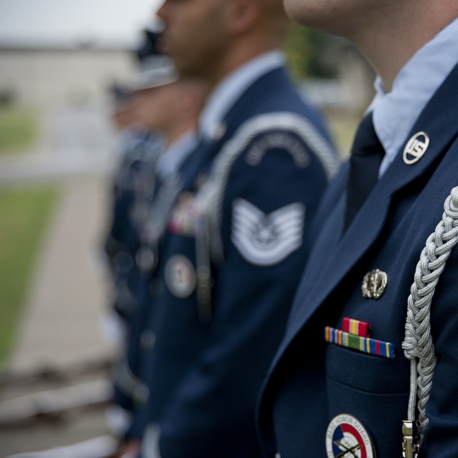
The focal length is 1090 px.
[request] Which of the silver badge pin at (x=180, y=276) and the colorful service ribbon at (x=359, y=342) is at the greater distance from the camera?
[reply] the silver badge pin
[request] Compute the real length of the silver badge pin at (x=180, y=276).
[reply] 0.049m
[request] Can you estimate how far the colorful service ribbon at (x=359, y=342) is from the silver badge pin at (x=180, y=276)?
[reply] 0.395m
